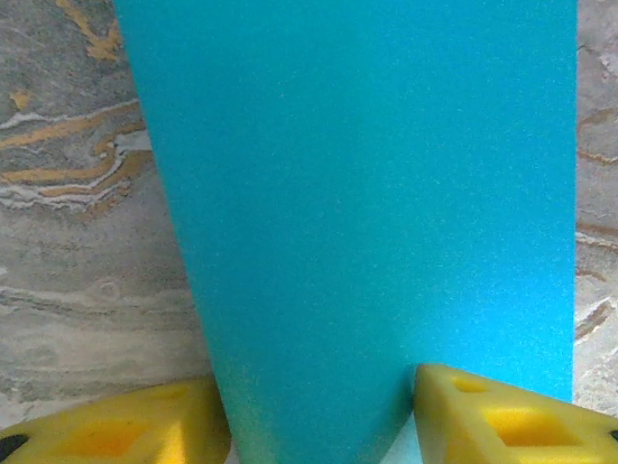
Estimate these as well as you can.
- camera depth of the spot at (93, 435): 0.070 m
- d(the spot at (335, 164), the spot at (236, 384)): 0.046 m
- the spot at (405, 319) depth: 0.093 m
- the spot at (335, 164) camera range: 0.080 m
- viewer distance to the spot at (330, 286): 0.084 m
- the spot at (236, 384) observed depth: 0.084 m
